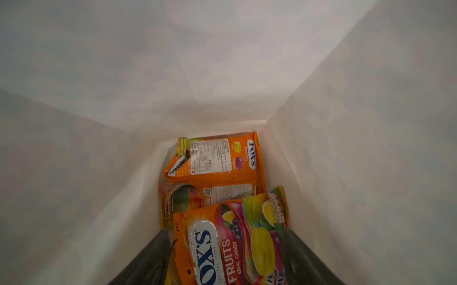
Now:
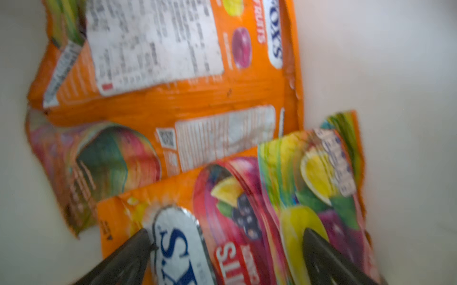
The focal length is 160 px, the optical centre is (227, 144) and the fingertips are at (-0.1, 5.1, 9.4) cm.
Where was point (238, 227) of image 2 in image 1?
[232, 233]
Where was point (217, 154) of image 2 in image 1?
[226, 200]
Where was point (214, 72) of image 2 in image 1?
[228, 170]
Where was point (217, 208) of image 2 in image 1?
[223, 224]
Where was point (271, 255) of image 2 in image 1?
[245, 247]
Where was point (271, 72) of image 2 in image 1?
[250, 170]
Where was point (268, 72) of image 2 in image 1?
[249, 170]
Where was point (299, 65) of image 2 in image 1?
[262, 168]
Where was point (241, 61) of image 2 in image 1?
[238, 167]
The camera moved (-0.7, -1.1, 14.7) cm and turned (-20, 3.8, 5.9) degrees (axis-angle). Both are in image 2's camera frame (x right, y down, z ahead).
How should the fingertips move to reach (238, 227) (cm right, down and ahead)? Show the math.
In image 1: (232, 233)
Lens distortion: small, but non-square pixels can throw off triangulation
Estimated depth ≈ 8.9 cm
Right of the camera ≈ 0.6 cm
Down from the camera ≈ 4.3 cm
Offset = (right, down, depth) - fingertips = (0.6, 4.3, 8.9) - (-0.1, 5.1, 9.4) = (0.7, -0.8, -0.5) cm
Between the fingers? yes
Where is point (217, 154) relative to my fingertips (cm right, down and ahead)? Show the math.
In image 1: (226, 200)
Lens distortion: small, but non-square pixels can throw off triangulation
Estimated depth ≈ 9.6 cm
Right of the camera = (x - centre x) × depth / focal length = (217 - 227) × 9.6 / 160 = -0.6 cm
Down from the camera = (y - centre y) × depth / focal length = (154 - 144) × 9.6 / 160 = 0.6 cm
Offset = (right, down, depth) - fingertips = (-0.6, 0.6, 9.6) - (-0.1, 5.1, 9.4) = (-0.5, -4.5, 0.2) cm
Between the fingers? no
